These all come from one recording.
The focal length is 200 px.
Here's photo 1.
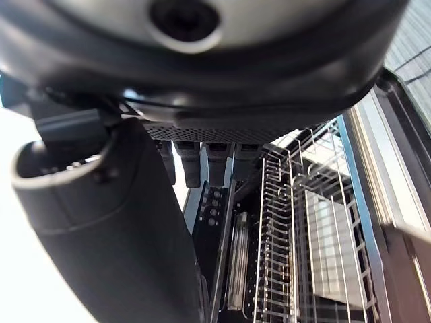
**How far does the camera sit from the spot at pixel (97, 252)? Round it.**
approx. 5 cm

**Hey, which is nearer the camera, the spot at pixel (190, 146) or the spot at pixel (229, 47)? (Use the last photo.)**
the spot at pixel (229, 47)

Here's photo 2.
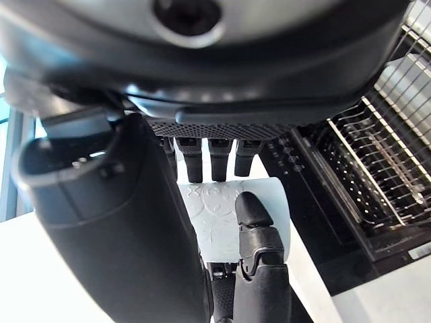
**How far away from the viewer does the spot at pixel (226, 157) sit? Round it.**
approx. 15 cm

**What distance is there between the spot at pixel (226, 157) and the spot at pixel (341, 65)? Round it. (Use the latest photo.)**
approx. 10 cm

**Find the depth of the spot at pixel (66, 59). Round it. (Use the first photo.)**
approx. 4 cm

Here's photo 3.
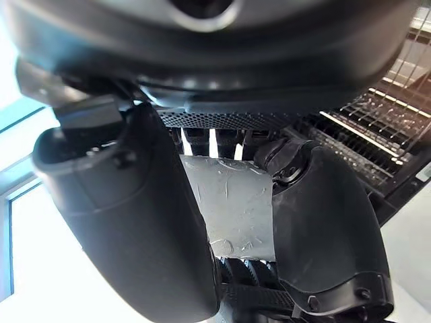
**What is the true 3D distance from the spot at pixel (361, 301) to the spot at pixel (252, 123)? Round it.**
approx. 7 cm

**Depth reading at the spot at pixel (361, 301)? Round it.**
approx. 7 cm

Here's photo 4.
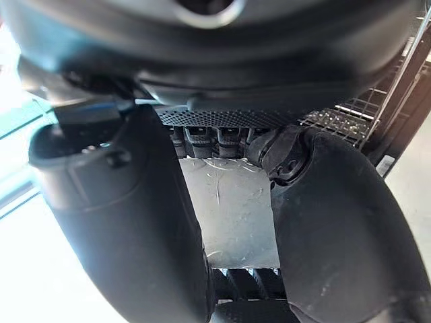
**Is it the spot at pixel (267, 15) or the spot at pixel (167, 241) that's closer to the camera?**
the spot at pixel (267, 15)

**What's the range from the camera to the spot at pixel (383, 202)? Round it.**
approx. 6 cm

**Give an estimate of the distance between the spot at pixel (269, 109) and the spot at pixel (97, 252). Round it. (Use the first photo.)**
approx. 6 cm

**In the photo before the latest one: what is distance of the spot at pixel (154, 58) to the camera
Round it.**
approx. 4 cm

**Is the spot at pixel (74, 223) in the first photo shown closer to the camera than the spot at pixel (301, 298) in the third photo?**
yep

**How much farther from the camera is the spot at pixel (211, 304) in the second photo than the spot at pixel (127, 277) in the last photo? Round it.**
5 cm

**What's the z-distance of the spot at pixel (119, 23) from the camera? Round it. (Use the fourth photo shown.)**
approx. 4 cm

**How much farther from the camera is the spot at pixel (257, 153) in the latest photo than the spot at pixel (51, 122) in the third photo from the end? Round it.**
5 cm

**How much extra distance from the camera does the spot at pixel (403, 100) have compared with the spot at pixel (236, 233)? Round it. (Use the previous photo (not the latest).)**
approx. 29 cm

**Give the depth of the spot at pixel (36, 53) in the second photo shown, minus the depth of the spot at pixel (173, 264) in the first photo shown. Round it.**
-3 cm

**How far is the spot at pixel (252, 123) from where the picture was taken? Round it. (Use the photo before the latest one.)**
approx. 8 cm

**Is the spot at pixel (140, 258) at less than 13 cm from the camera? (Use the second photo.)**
yep

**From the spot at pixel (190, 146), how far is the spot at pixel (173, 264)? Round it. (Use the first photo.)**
approx. 7 cm

